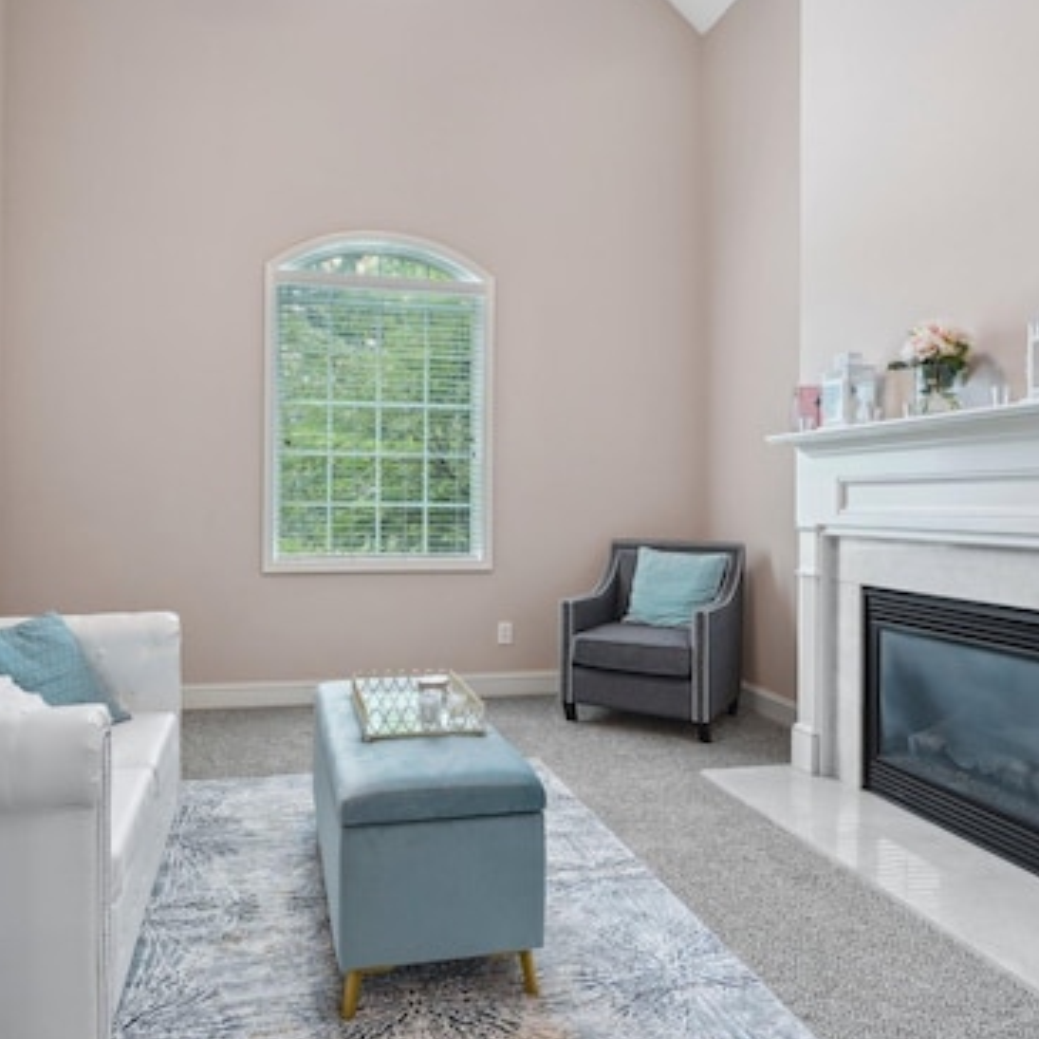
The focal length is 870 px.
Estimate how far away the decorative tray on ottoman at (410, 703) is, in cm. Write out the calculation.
Endpoints: (354, 711), (484, 702)
Real size: about 36.0 cm
Size in pixels = sqrt((484 - 354)^2 + (711 - 702)^2) = 130 px
Distance from the camera = focal length * real size / size in pixels = 870 * 36.0 / 130 = 240.9 cm
